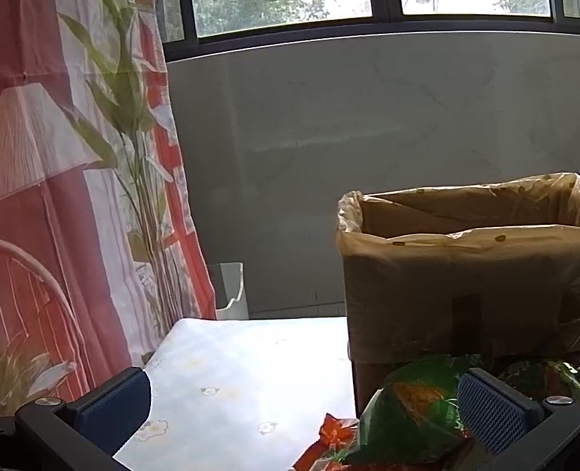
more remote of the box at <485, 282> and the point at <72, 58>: the point at <72, 58>
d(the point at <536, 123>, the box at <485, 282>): 1.511 m
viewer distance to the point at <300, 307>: 1.862 m
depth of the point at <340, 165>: 1.675 m
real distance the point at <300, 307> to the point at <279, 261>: 0.210 m
